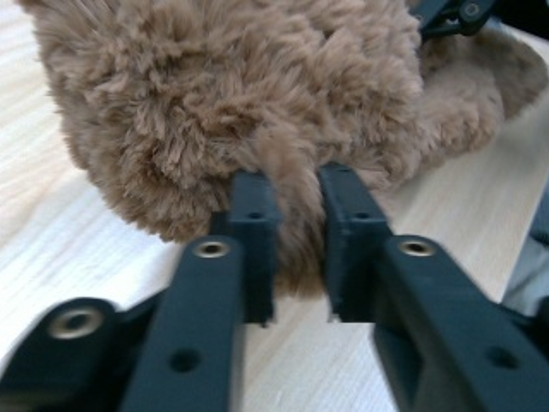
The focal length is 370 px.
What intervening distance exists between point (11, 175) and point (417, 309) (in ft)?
0.848

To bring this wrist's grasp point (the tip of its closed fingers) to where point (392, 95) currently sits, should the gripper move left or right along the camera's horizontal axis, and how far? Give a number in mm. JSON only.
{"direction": "right", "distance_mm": 30}

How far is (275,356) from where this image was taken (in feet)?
0.600

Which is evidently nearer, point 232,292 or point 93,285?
point 232,292

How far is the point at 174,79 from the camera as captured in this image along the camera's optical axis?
99 millimetres

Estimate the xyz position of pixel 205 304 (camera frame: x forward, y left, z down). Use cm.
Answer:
(6.2, 1.2, 1.7)

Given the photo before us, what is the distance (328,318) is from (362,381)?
0.034 metres

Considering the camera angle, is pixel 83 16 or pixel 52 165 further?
pixel 52 165

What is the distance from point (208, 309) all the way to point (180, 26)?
0.072 m

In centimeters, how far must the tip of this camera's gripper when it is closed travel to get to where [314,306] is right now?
11.2

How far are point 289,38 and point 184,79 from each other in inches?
1.16

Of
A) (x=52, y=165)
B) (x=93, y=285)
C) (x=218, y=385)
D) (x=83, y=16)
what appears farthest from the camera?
(x=52, y=165)

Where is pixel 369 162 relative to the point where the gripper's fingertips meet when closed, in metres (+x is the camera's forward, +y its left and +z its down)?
(0.012, -0.027, -0.009)

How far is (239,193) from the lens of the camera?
0.095m

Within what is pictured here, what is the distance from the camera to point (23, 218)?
21.4 centimetres

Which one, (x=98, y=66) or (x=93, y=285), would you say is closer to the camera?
(x=98, y=66)

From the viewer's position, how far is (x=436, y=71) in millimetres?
213

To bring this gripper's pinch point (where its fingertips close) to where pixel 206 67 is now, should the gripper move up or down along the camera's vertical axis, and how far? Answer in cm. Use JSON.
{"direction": "up", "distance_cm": 3.2}

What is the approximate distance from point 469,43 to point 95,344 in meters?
0.248

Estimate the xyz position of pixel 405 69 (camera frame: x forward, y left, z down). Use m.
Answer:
(0.106, -0.037, -0.039)

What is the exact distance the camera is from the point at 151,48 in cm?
9.5

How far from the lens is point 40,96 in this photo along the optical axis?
281 mm

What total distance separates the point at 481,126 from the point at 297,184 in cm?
15.2

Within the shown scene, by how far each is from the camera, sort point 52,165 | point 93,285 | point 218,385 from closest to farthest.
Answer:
point 218,385, point 93,285, point 52,165

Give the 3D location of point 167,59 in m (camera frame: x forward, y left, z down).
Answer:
(0.097, 0.028, -0.038)

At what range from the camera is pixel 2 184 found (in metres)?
0.227

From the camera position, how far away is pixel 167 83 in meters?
0.099
